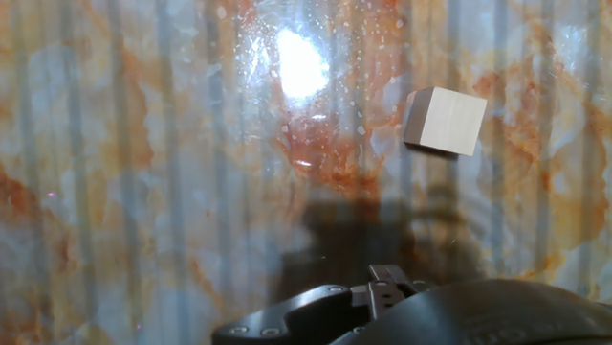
breadth of the block - 0.063 m.
